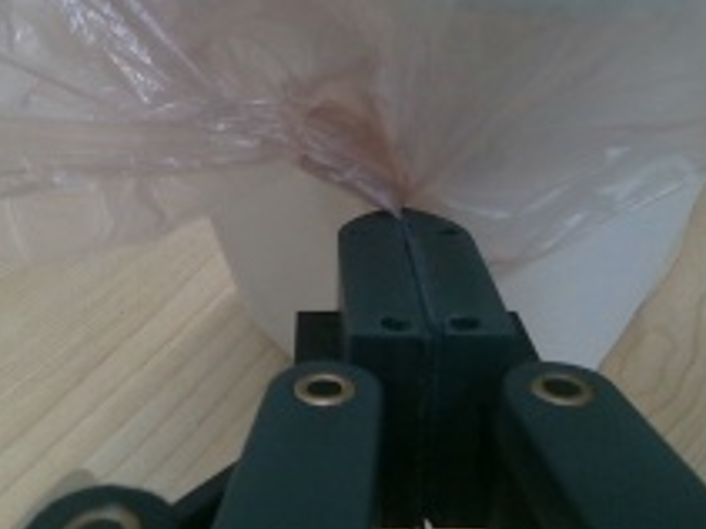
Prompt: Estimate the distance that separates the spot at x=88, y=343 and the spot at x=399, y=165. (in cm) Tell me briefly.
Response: The real-world distance between the spot at x=88, y=343 and the spot at x=399, y=165 is approximately 15.4 cm.

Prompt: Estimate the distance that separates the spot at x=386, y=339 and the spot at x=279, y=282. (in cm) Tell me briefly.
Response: The real-world distance between the spot at x=386, y=339 and the spot at x=279, y=282 is approximately 11.1 cm.

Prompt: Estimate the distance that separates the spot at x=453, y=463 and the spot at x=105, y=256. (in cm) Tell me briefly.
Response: The real-world distance between the spot at x=453, y=463 and the spot at x=105, y=256 is approximately 19.4 cm.

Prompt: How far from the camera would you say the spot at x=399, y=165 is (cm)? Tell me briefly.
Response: The estimated depth of the spot at x=399, y=165 from the camera is 11.2 cm.

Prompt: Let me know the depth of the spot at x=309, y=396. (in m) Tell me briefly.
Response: The camera sees the spot at x=309, y=396 at a depth of 0.074 m.

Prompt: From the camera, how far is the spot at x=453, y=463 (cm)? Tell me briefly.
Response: In this image, the depth of the spot at x=453, y=463 is roughly 8.3 cm.

